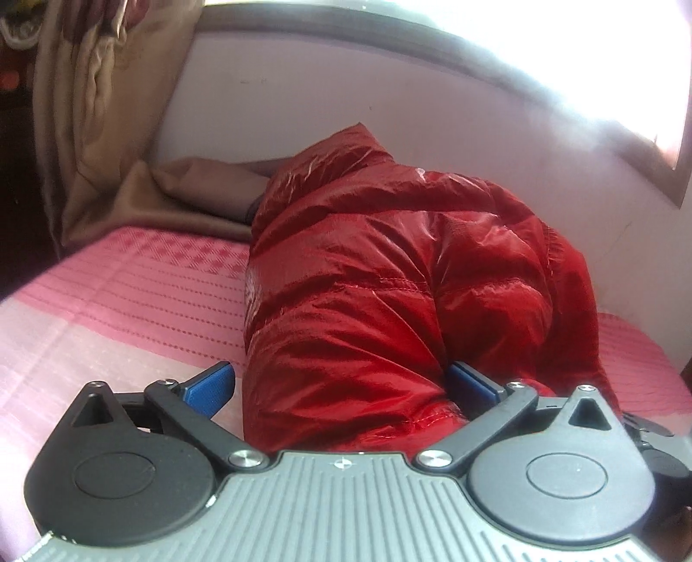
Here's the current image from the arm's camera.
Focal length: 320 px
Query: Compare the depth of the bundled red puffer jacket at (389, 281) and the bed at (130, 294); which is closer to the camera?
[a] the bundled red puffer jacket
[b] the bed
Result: [a] the bundled red puffer jacket
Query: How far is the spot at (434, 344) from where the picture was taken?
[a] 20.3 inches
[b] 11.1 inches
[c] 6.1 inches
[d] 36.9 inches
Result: [c] 6.1 inches
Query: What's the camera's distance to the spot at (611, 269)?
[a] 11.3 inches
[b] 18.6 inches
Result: [b] 18.6 inches
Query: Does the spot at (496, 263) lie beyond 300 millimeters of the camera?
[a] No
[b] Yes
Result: [a] No
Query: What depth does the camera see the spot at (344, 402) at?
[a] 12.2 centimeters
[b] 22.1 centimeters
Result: [a] 12.2 centimeters
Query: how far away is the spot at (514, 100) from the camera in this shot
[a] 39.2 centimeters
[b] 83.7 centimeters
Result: [a] 39.2 centimeters
